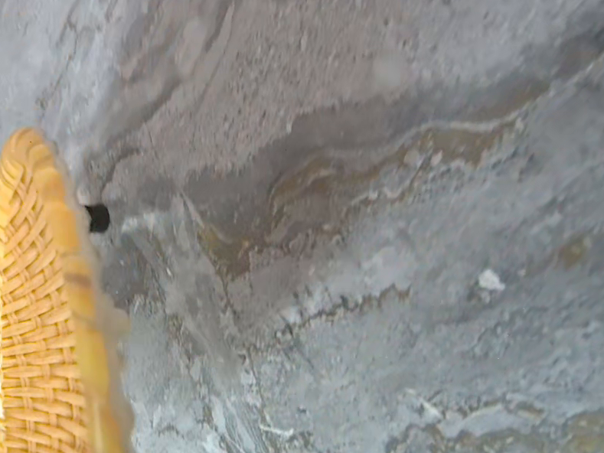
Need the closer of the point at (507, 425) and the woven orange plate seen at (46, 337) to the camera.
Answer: The woven orange plate seen at (46, 337).
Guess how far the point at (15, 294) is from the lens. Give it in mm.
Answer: Approximately 154 millimeters.
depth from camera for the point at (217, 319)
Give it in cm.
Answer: Approximately 24.4 centimeters.
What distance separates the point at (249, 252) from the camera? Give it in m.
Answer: Approximately 0.233 meters.
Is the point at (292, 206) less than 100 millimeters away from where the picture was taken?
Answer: No.
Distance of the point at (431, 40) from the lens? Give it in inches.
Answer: Approximately 7.6 inches.
